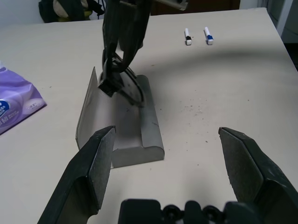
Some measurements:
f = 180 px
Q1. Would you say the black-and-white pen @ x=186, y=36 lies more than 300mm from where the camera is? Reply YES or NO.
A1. YES

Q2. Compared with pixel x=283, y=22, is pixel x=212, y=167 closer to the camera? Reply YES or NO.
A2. YES

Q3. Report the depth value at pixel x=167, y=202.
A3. about 162mm

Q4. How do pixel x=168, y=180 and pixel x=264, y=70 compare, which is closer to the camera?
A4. pixel x=168, y=180

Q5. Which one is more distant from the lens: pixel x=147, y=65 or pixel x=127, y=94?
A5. pixel x=147, y=65

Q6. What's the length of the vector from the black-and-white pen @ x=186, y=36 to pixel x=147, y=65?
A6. about 158mm

